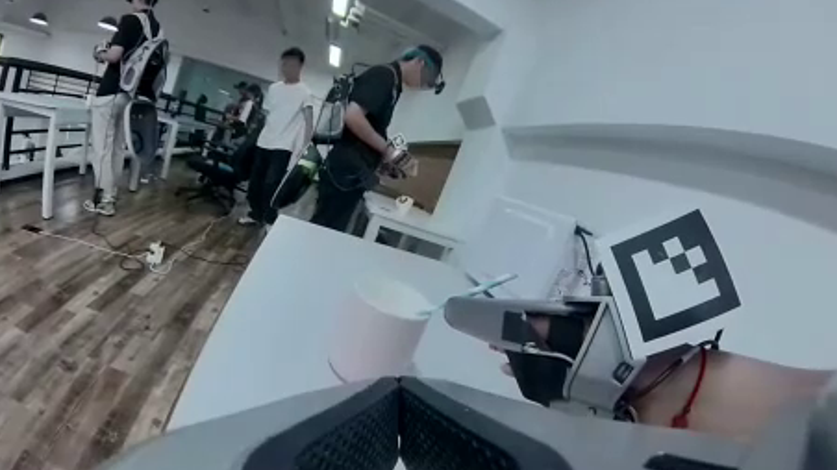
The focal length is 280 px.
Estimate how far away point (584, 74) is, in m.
1.08
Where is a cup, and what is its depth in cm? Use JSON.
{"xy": [380, 324], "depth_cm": 23.5}
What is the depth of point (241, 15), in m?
3.88
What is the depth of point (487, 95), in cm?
153.9
